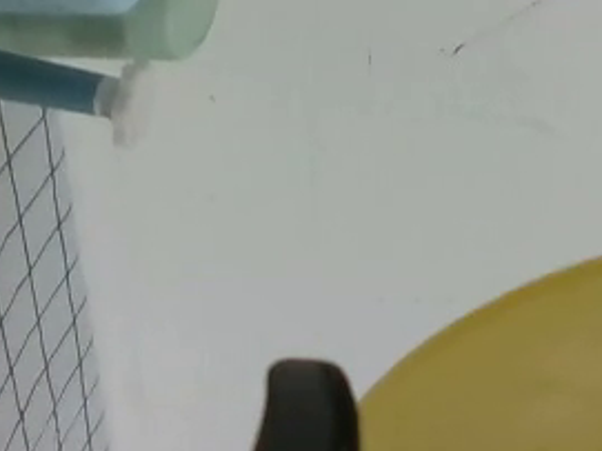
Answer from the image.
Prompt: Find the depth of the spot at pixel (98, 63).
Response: ~53.1 centimeters

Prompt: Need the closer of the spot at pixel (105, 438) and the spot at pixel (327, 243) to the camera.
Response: the spot at pixel (327, 243)

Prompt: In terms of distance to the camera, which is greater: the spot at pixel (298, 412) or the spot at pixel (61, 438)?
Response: the spot at pixel (61, 438)

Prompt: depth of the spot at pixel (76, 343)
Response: ~86.1 centimeters

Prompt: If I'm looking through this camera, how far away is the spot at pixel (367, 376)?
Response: ~84.1 centimeters

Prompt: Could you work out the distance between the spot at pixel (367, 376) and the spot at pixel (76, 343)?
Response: ~18.5 centimeters

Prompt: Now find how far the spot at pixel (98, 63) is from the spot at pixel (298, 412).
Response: ~44.0 centimeters

